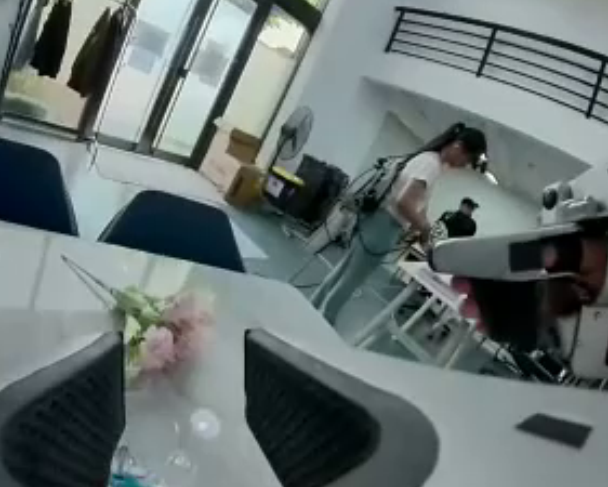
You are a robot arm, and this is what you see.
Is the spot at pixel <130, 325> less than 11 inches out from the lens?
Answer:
nope
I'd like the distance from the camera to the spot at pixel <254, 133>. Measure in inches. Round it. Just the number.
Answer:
207
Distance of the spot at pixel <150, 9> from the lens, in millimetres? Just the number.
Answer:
2926
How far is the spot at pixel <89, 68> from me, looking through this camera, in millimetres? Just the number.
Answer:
2312
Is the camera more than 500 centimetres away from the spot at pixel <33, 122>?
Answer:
nope
